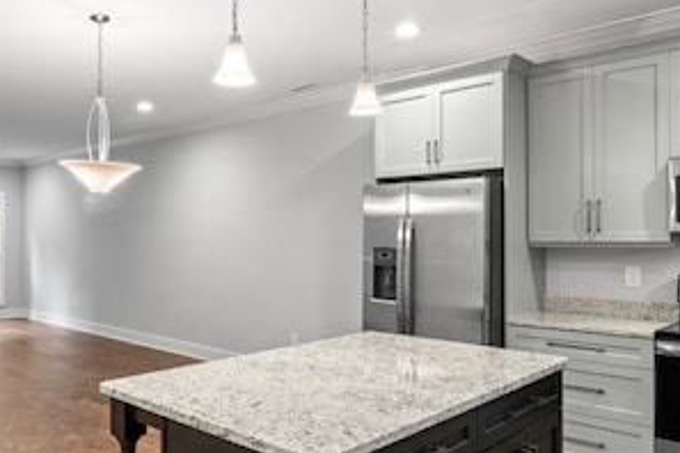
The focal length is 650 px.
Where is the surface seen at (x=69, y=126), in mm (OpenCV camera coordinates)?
(-3136, -1150, 7140)

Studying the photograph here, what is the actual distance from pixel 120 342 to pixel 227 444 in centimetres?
682

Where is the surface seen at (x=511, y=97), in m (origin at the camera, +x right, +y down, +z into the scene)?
(1.02, -0.79, 4.21)

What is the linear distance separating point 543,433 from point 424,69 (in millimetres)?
3134

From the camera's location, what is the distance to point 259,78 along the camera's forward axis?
5.20 meters

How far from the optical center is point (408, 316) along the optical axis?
4327 mm

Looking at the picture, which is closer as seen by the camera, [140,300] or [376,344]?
[376,344]

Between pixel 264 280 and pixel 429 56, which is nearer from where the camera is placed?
pixel 429 56

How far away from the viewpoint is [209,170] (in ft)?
22.8

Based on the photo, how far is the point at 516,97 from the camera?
4.28 meters

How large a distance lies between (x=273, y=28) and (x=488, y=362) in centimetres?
246

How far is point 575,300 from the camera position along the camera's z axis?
4486 mm

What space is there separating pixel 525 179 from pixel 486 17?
1051mm

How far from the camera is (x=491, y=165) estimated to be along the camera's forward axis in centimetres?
417

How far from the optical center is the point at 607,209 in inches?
162

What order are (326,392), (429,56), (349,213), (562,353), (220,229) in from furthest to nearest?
(220,229) → (349,213) → (429,56) → (562,353) → (326,392)

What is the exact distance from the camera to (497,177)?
4170 mm

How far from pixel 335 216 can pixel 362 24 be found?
2132 millimetres

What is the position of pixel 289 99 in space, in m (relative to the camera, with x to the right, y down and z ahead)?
(-0.50, -1.16, 5.99)

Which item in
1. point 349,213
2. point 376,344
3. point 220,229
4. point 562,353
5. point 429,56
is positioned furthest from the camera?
point 220,229

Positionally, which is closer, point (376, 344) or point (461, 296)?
point (376, 344)

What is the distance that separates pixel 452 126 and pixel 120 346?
5235 millimetres

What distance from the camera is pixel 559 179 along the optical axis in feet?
14.0
